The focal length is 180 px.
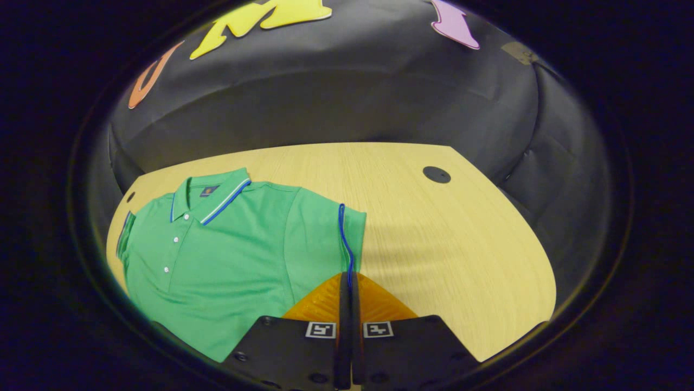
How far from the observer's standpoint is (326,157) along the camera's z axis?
1.047ft

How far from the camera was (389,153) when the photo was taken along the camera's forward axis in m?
0.340

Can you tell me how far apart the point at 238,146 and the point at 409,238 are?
408mm

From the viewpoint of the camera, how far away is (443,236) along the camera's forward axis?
177mm

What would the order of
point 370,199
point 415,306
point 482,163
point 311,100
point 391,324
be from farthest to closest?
1. point 482,163
2. point 311,100
3. point 370,199
4. point 415,306
5. point 391,324

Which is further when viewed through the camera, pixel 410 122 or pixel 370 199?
pixel 410 122

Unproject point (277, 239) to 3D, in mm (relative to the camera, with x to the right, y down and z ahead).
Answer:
(-74, 47, 169)

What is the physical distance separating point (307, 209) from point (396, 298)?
0.505ft

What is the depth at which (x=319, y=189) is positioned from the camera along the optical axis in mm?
243

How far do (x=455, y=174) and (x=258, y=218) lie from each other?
0.343 metres

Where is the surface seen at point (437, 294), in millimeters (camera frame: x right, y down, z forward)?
(82, 96, 121)

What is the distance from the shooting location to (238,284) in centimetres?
12.1

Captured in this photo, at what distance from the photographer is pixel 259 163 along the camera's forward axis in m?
0.301

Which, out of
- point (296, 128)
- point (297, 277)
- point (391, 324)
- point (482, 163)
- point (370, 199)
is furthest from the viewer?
point (482, 163)

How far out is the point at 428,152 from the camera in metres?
0.359

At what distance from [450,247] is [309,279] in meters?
0.151

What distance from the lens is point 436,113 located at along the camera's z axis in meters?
0.324

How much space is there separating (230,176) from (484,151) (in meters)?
0.655

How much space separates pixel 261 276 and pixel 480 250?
0.241 metres

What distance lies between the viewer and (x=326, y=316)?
0.076 m

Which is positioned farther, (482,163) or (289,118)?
(482,163)

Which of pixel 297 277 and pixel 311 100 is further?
pixel 311 100

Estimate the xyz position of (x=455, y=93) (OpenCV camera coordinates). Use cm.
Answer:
(25.5, -28.7, 27.5)
